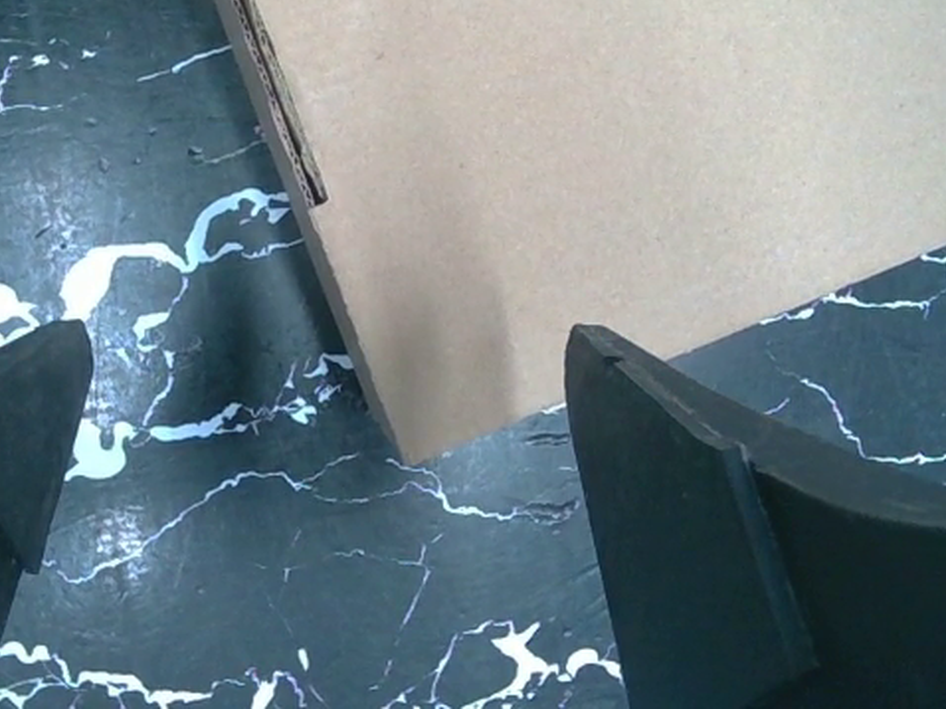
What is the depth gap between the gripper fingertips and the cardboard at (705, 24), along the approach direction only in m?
0.078 m
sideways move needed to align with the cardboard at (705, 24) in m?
Right: 0.085 m
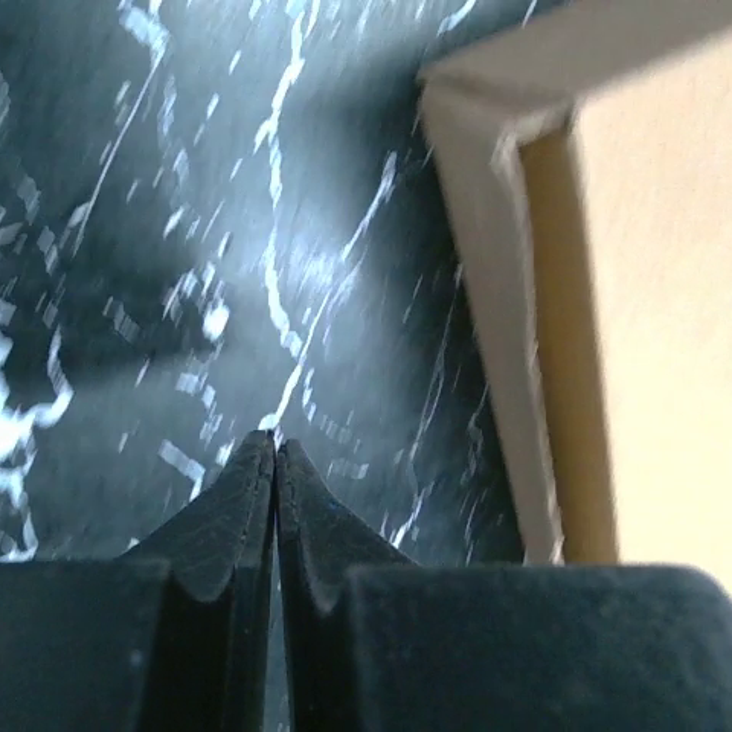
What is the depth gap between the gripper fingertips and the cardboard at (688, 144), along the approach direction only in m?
0.020 m
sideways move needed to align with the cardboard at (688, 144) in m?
Right: 0.072 m
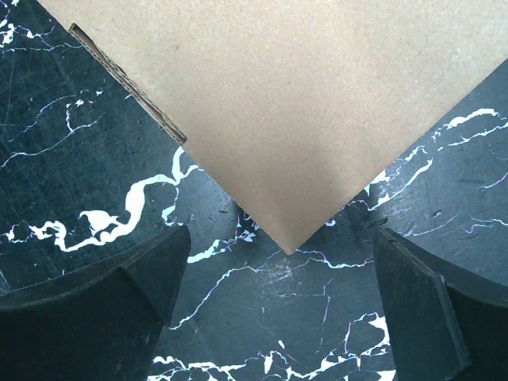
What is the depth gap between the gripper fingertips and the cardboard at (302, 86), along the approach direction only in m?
0.029 m
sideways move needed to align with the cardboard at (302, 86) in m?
Right: 0.010 m
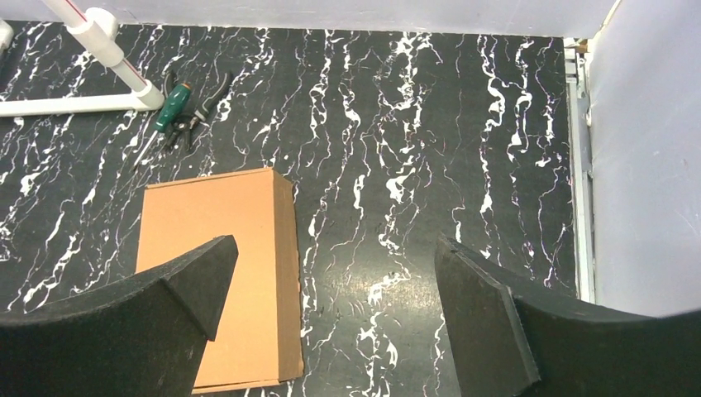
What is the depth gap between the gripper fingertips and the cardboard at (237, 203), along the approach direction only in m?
0.216 m
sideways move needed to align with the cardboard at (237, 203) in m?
Left: 0.136 m
